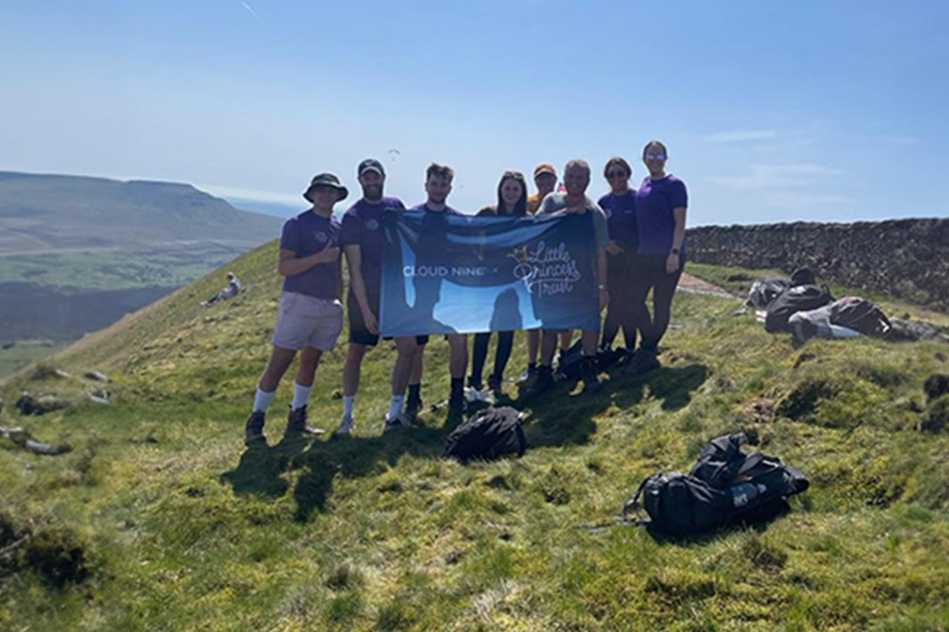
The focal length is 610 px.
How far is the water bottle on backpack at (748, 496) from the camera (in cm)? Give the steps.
Edge pixels: (731, 498), (766, 487)
Physical span: about 32.6 cm
Apparent span = sqrt((766 - 731)^2 + (498 - 487)^2) = 37 px
Distance = focal length * physical span / apparent span = 610 * 32.6 / 37 = 537.5 cm
